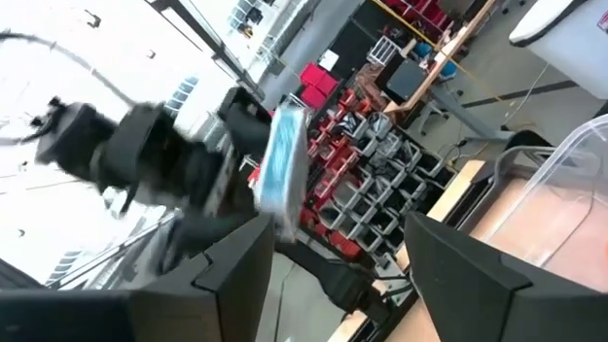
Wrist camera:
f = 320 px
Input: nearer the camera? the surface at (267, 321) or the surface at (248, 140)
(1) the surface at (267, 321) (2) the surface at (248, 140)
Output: 2
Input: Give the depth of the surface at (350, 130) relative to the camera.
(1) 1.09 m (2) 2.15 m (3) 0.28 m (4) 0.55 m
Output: 2
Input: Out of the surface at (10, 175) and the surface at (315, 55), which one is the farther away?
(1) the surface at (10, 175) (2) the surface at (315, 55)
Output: 2
